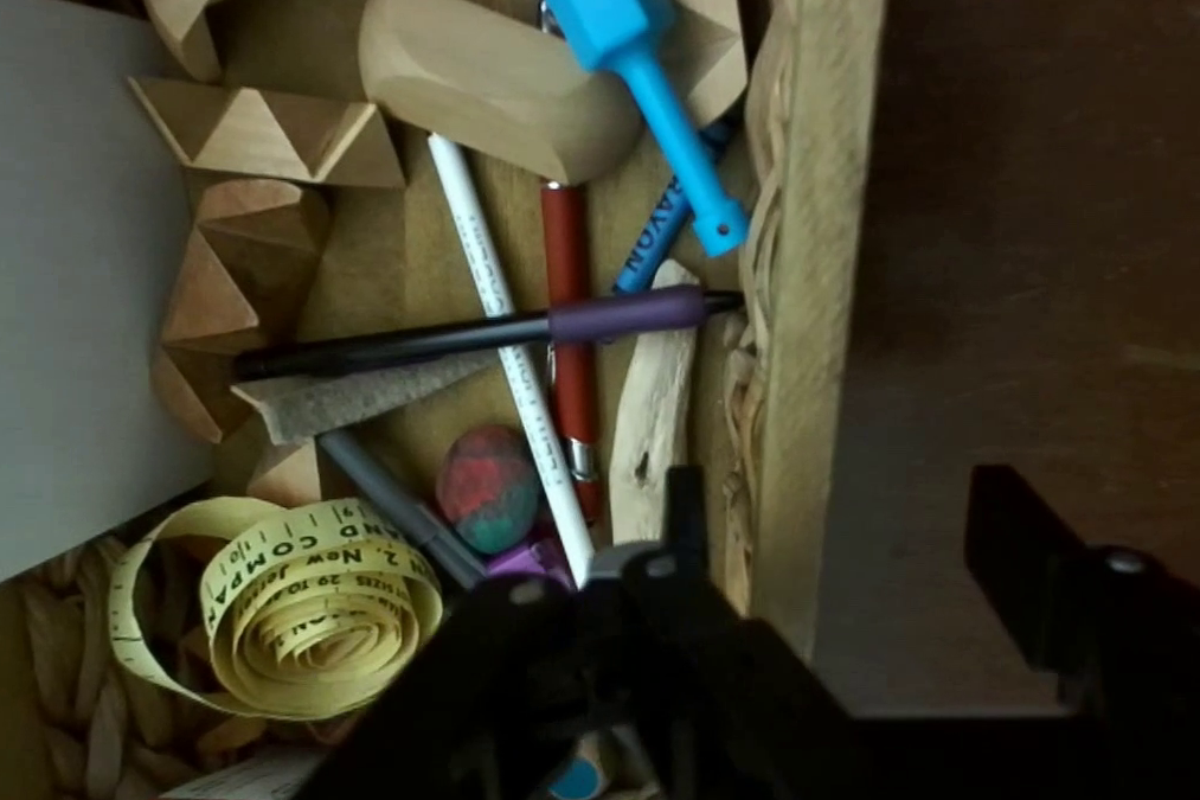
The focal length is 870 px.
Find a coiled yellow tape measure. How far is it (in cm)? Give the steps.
Position in the image: (318, 586)
Edge pixels: (273, 717), (275, 505)
Apparent span = √((275 − 273)² + (717 − 505)²) = 212 px
True span ≈ 5.5 cm
Distance from the camera = focal length × true span / apparent span = 870 × 5.5 / 212 = 22.6 cm
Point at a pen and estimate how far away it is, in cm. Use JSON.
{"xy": [675, 307], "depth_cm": 21.3}
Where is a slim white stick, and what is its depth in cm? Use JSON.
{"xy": [460, 192], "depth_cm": 21.8}
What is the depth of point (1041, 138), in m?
0.212
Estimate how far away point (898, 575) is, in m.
0.252
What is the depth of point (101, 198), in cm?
21.0
